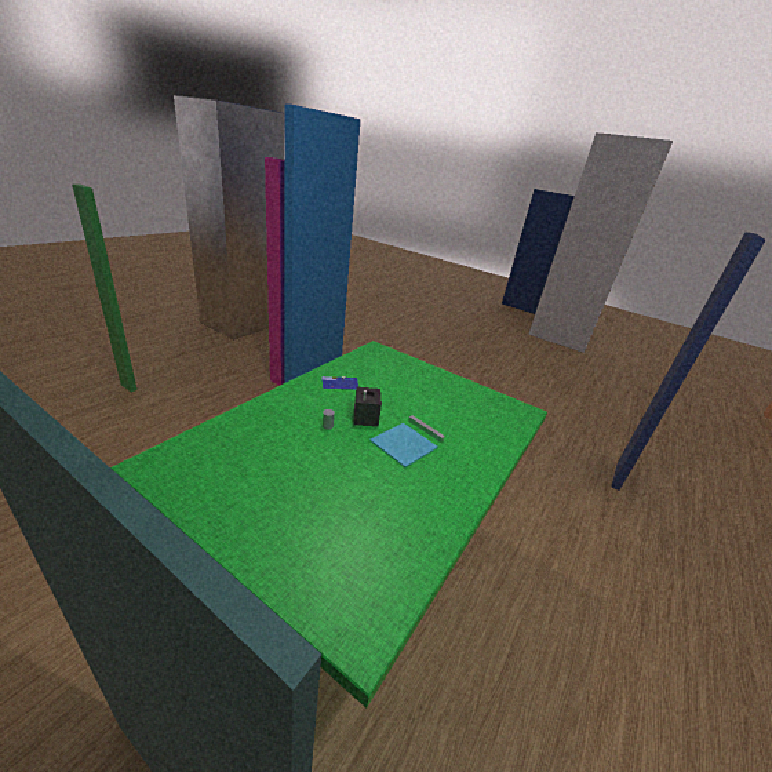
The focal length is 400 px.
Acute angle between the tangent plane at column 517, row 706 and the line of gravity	90°
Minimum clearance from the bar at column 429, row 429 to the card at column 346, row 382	157 millimeters
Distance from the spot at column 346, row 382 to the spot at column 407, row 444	258 millimeters
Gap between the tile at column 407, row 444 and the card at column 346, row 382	159 millimeters
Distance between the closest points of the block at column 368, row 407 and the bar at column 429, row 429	66 millimeters
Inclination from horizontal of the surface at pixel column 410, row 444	0°
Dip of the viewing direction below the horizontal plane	31°
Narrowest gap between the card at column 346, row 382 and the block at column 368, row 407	79 millimeters
